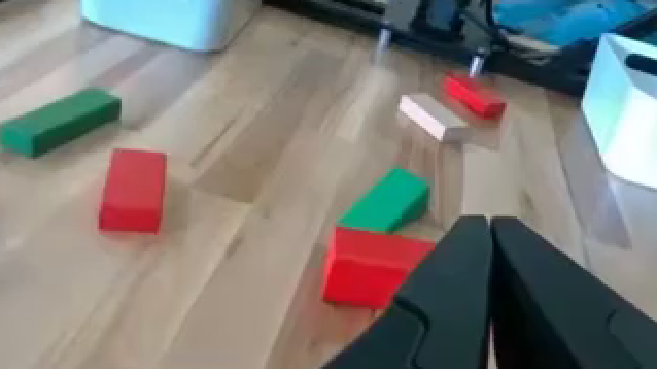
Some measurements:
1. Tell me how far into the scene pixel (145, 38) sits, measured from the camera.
Measured from the camera, pixel (145, 38) is 60.5 cm away.
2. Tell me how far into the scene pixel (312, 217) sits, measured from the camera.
Measured from the camera, pixel (312, 217) is 42.9 cm away.
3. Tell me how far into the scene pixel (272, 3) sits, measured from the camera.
Measured from the camera, pixel (272, 3) is 76.1 cm away.
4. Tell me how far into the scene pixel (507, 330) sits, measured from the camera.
Measured from the camera, pixel (507, 330) is 8.7 cm away.
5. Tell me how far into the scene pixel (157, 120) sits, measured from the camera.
Measured from the camera, pixel (157, 120) is 49.1 cm away.
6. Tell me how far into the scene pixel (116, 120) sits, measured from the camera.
Measured from the camera, pixel (116, 120) is 47.9 cm away.
